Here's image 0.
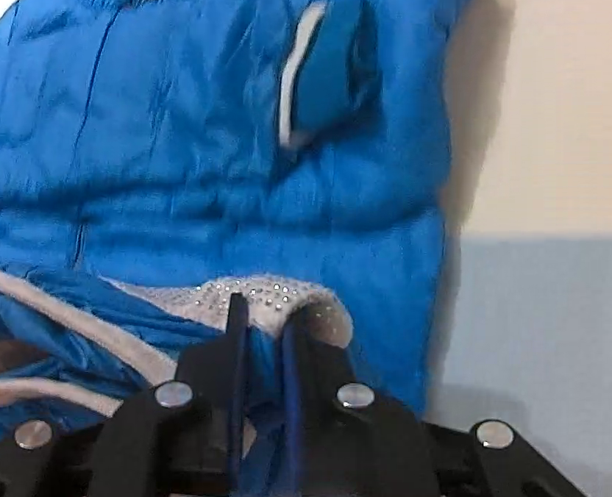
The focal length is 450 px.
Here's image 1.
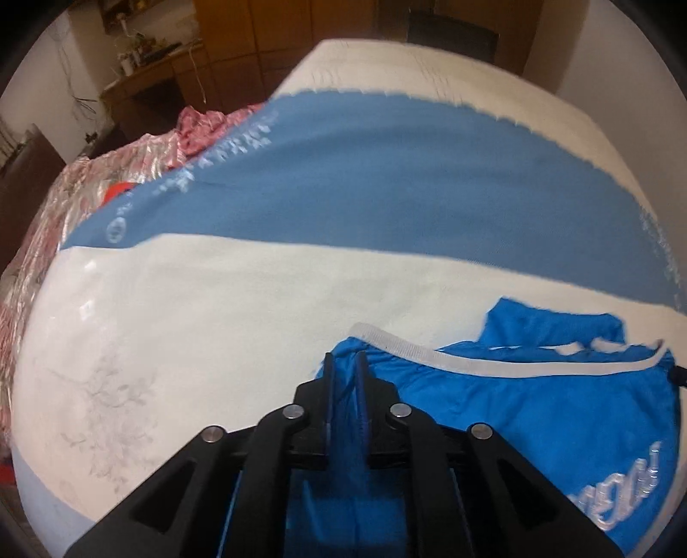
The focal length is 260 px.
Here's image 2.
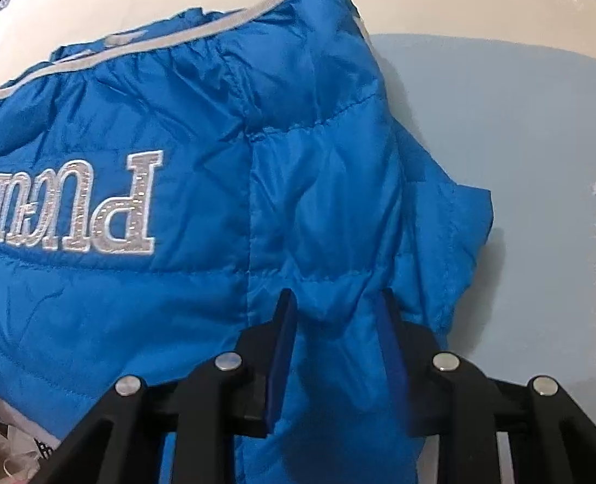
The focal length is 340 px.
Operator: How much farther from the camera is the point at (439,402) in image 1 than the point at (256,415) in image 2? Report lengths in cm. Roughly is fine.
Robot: 6 centimeters
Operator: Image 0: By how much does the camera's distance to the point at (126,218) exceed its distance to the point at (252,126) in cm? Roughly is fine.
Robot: around 4 centimeters
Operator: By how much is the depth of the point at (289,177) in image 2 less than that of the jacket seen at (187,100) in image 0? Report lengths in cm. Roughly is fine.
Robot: 9 centimeters
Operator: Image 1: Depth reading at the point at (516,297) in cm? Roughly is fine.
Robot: around 18 centimeters
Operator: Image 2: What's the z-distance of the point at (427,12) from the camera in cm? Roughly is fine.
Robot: around 21 centimeters
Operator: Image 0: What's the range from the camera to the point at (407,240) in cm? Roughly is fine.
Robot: around 22 centimeters
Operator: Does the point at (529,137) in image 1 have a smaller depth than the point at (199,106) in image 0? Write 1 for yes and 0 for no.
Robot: 0
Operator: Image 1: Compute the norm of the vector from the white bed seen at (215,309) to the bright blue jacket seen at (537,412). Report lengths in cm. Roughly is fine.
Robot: around 23 centimeters
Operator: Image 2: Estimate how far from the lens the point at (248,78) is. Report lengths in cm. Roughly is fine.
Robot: around 15 centimeters
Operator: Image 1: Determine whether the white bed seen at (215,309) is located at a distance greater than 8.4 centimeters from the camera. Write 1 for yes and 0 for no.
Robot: 1
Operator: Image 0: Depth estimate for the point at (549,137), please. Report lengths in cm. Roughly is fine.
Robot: around 22 centimeters
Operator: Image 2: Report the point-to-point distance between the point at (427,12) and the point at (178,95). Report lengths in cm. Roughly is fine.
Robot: around 20 centimeters
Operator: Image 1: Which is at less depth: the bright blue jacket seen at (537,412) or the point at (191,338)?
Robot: the bright blue jacket seen at (537,412)
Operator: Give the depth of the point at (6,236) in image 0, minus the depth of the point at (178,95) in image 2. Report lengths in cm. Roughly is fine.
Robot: 15 centimeters
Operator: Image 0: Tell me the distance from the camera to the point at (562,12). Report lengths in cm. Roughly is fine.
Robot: around 22 centimeters
